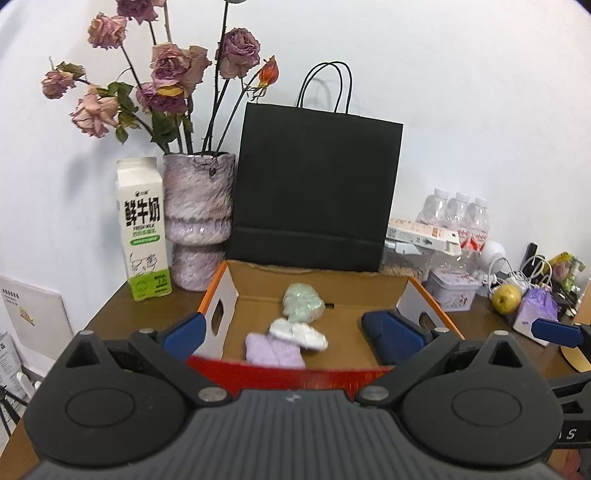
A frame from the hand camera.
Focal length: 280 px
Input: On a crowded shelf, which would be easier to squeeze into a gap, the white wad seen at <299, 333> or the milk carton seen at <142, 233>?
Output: The white wad.
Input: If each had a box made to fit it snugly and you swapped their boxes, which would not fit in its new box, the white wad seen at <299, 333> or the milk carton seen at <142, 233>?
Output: The milk carton.
